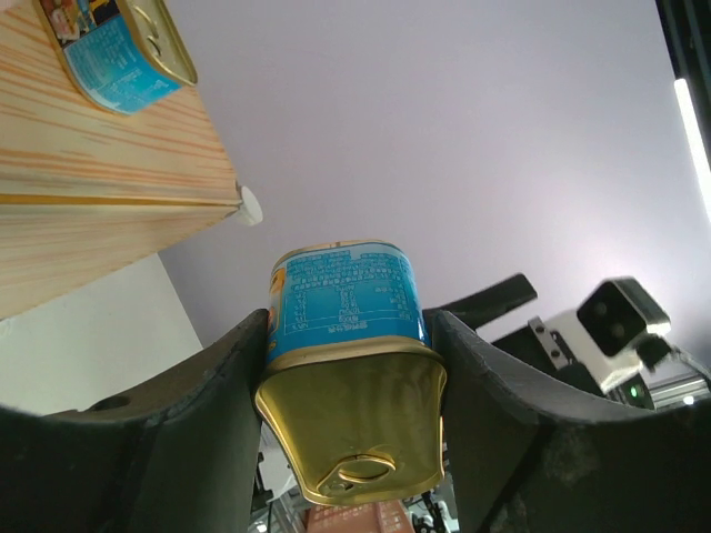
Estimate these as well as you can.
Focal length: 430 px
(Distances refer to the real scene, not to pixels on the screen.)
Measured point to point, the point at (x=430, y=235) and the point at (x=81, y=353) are 56.6 cm apart.
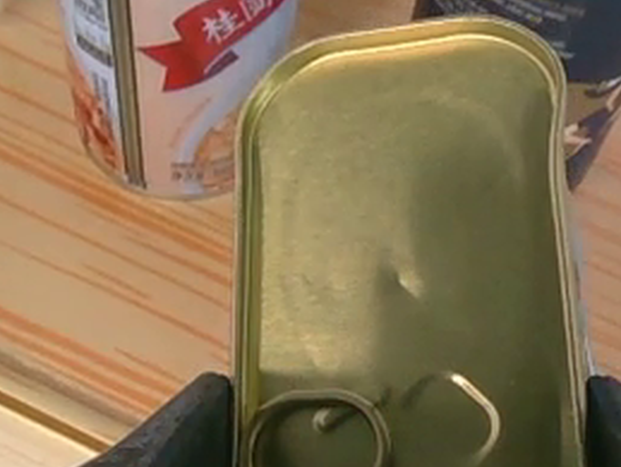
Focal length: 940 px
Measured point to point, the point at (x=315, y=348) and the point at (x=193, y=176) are 15.9 cm apart.
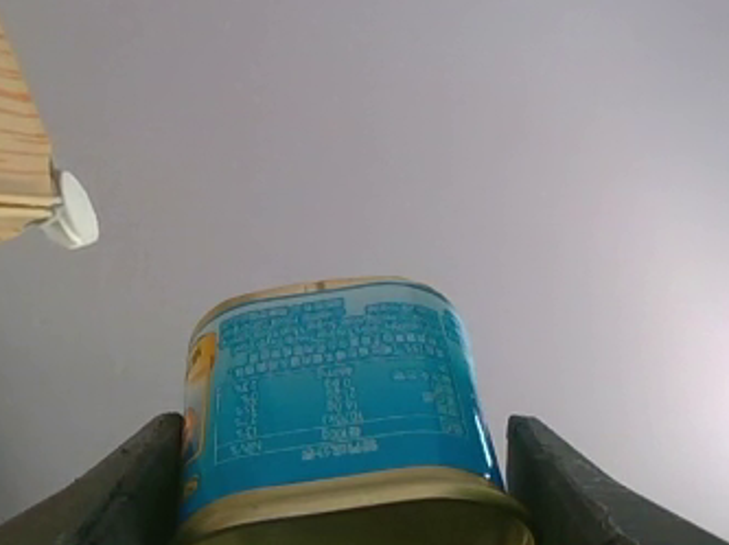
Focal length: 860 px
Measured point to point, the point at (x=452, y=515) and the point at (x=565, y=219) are 72.4 cm apart.
